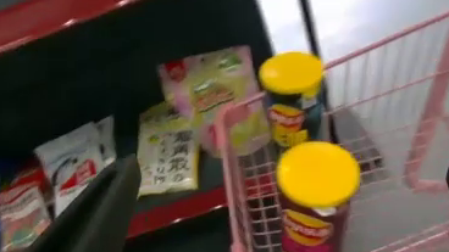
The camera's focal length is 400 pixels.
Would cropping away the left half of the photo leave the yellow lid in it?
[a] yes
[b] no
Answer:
a
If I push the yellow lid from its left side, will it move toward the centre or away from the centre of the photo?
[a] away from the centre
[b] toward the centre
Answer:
a
